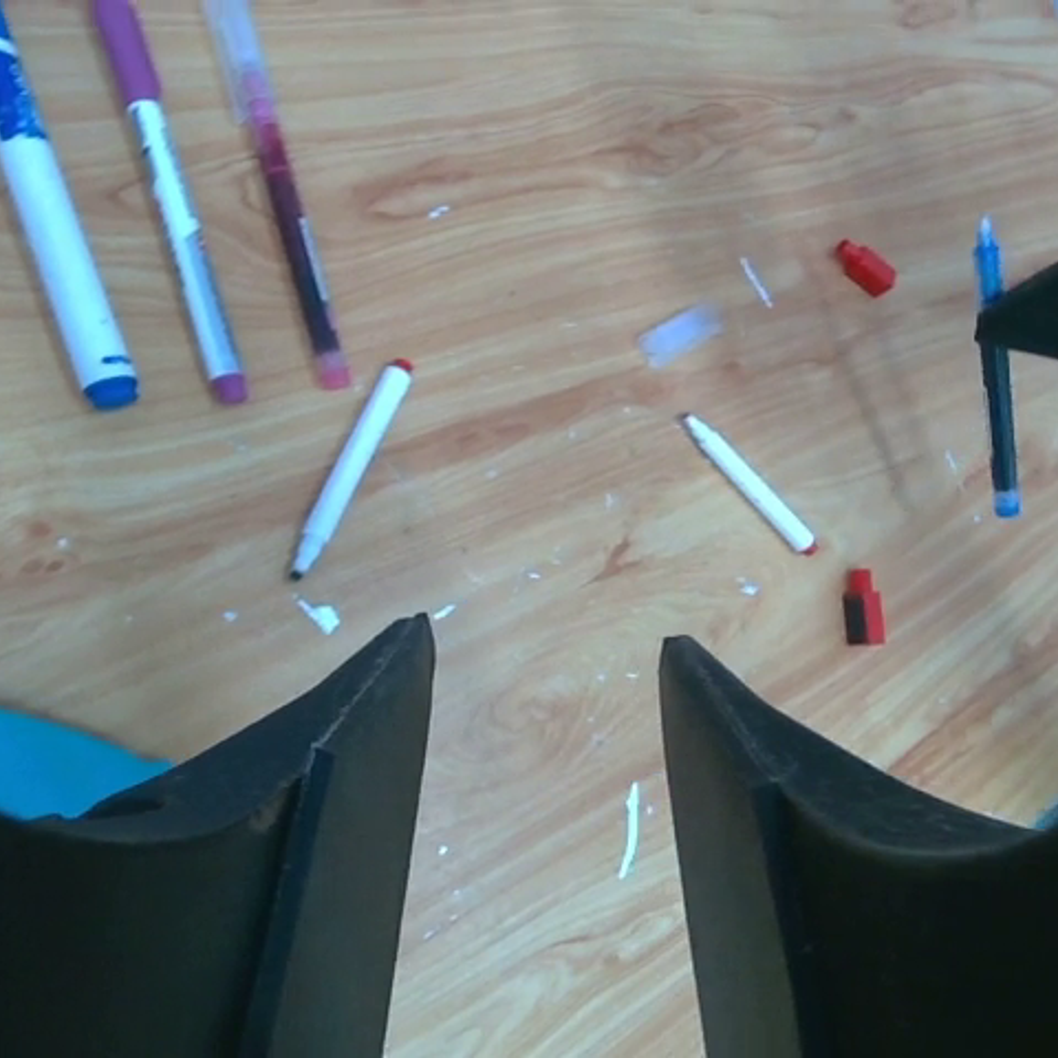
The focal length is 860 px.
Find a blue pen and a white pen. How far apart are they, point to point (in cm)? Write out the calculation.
Blue pen: at (997, 386), depth ≈ 32.5 cm
White pen: at (717, 450), depth ≈ 36.1 cm
Gap across the image ≈ 10.2 cm
Depth gap = 36.1 − 32.5 = 3.6 cm
Straight-line distance = √(gap across the image² + depth gap²) = √(10.2² + 3.6²) = 10.8 cm
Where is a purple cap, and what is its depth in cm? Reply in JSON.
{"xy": [128, 56], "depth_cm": 27.1}
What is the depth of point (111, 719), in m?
0.244
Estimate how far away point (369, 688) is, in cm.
11.0
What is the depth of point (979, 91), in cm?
52.1
